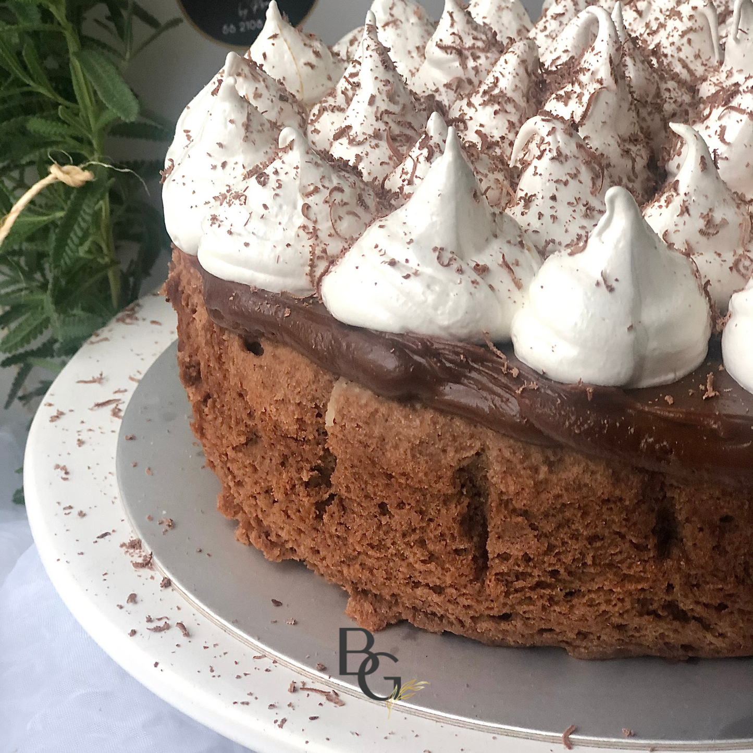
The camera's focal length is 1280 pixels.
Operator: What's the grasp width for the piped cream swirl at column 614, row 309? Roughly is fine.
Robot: A grasp on the piped cream swirl at column 614, row 309 requires a jaw opening of about 4cm.
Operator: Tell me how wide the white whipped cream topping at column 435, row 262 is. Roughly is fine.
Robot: The white whipped cream topping at column 435, row 262 measures 5cm across.
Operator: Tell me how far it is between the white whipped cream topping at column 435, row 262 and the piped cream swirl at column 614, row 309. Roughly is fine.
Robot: Straight-line distance, the white whipped cream topping at column 435, row 262 to the piped cream swirl at column 614, row 309: 4cm.
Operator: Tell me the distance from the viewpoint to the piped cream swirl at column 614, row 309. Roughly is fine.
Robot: From the viewpoint of this photo, the piped cream swirl at column 614, row 309 is 26cm away.
